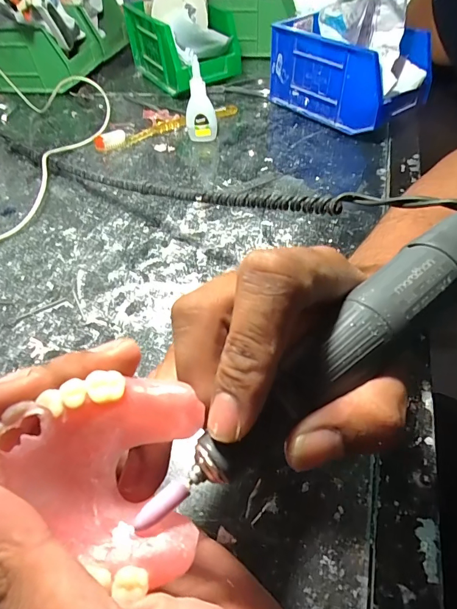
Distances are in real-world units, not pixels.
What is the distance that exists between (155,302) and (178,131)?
0.278m

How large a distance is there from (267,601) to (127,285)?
0.769 feet

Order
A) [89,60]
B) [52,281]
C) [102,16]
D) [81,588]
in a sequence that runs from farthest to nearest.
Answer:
[102,16] > [89,60] > [52,281] > [81,588]

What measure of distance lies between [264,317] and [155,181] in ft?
1.130

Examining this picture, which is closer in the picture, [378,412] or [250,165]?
[378,412]

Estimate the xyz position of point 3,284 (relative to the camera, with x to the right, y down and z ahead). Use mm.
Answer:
(-188, -17, 317)

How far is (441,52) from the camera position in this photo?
609mm

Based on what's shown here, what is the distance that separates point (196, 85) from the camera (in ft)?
1.344

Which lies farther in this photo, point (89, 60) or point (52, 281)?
point (89, 60)

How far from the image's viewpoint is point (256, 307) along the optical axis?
10.4 cm

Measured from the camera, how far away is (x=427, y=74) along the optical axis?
16.15 inches

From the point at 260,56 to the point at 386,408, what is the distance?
0.677 meters

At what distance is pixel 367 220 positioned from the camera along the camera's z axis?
0.346 m

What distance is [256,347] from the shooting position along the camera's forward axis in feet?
0.340

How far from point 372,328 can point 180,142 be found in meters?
0.405

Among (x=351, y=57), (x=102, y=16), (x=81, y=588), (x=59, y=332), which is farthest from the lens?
(x=102, y=16)

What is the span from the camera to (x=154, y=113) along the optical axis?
485mm

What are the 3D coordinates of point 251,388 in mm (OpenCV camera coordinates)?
(6, 23, 103)

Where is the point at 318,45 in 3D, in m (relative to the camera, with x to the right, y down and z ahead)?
(0.099, -0.285, 0.416)

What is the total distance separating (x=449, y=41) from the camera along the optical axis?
602 mm

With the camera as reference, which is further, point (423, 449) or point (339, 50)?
point (339, 50)

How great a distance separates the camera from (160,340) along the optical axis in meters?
0.273

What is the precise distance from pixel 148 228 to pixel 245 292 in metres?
0.269
